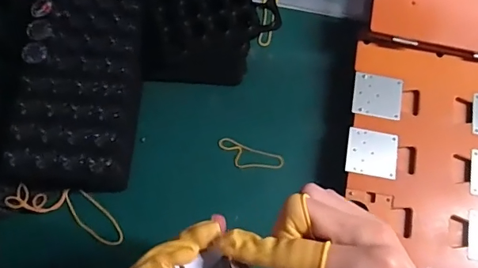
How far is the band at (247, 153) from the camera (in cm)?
47.0
